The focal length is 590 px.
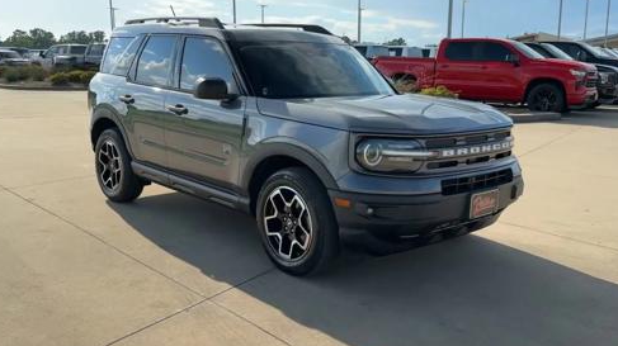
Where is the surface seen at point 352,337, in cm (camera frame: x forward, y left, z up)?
(339, -25, -95)

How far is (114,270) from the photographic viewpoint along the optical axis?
4.34m

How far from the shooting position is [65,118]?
43.8 feet

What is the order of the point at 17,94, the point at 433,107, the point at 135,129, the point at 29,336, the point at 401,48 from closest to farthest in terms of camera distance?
1. the point at 29,336
2. the point at 433,107
3. the point at 135,129
4. the point at 17,94
5. the point at 401,48

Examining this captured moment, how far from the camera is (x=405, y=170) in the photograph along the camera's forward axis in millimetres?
3668

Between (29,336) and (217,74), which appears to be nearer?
(29,336)

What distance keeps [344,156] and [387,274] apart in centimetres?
112

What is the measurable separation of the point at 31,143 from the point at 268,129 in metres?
6.93

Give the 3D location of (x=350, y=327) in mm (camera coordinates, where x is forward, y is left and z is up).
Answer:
(3509, -250, -925)

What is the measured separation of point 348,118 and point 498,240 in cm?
217

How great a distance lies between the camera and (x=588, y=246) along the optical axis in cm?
501

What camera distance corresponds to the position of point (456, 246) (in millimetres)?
4963

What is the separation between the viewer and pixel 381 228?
11.9 ft

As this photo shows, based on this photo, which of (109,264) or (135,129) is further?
(135,129)

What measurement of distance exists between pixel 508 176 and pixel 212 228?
2.61 metres

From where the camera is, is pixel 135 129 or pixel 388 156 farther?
pixel 135 129

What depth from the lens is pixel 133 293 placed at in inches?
155

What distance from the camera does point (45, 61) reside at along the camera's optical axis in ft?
127

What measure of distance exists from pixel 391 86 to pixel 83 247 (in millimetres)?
2996

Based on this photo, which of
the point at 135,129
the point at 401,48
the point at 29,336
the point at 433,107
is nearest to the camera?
the point at 29,336

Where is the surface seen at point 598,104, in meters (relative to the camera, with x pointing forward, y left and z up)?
(16.60, -8.13, 1.92)

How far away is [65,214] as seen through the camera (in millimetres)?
5691

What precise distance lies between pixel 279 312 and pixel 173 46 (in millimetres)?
2755
